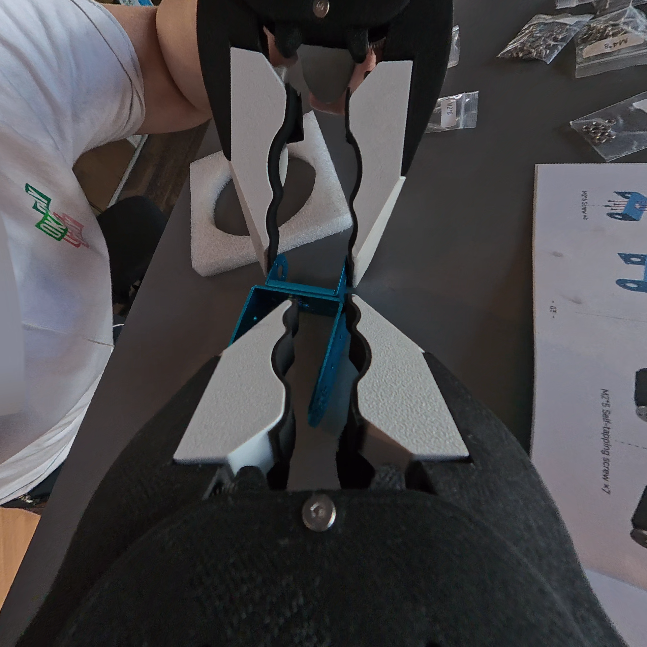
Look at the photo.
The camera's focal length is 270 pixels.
- What's the range from the camera to the spot at pixel (118,57)?
- 26 cm.
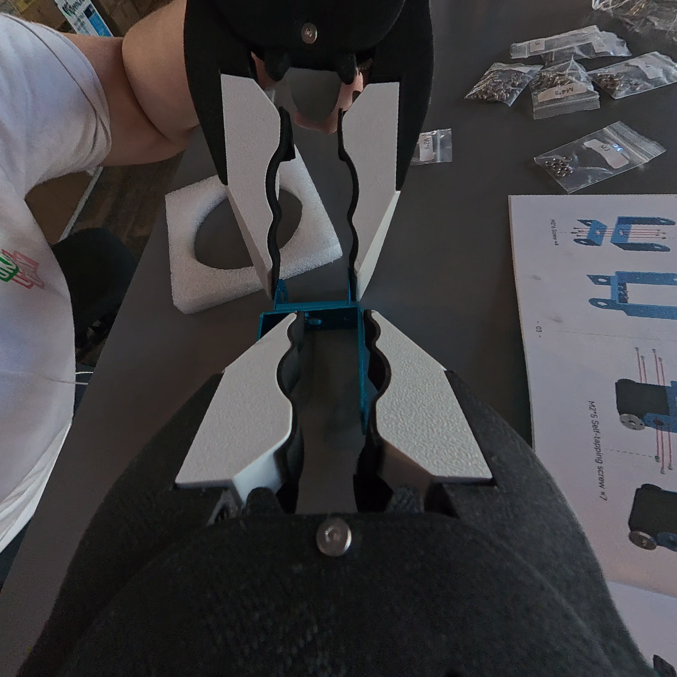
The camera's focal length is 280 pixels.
- What's the range from the camera to the spot at pixel (337,243)?
- 19 cm.
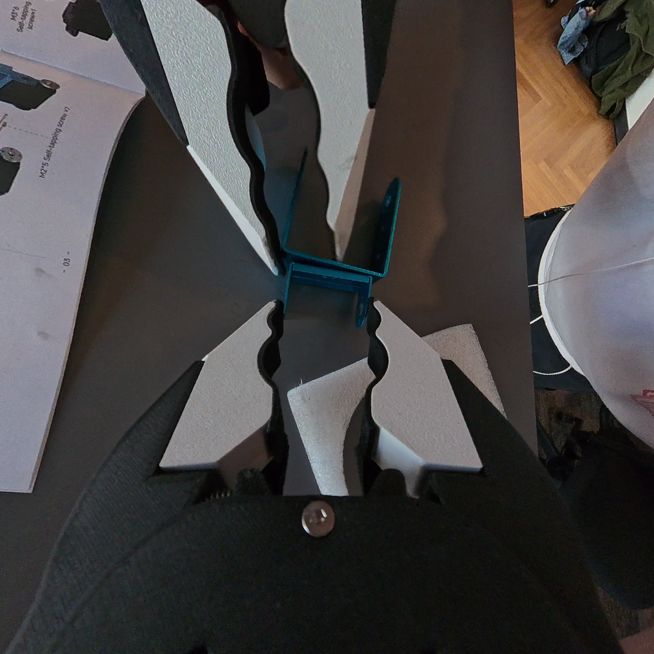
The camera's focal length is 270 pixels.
- What's the range from the camera to the spot at pixel (232,349)?
- 10 cm.
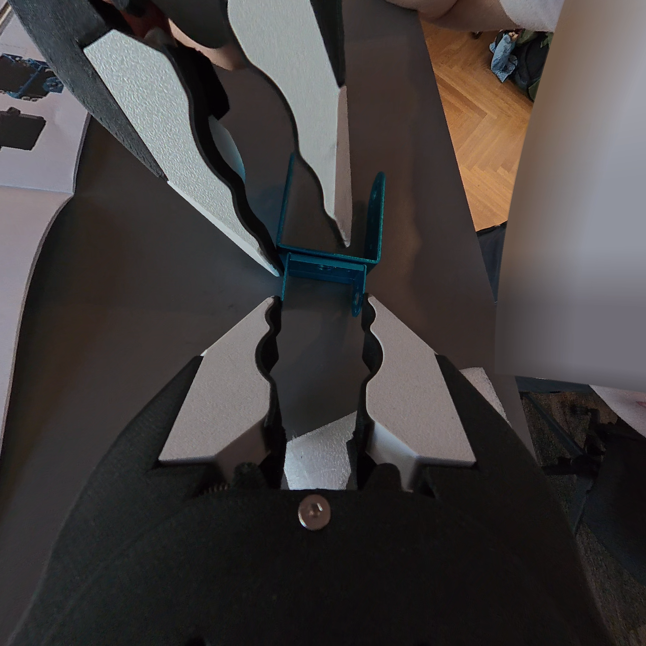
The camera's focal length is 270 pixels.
- What's the range from the camera to the spot at pixel (283,407)?
- 14 cm.
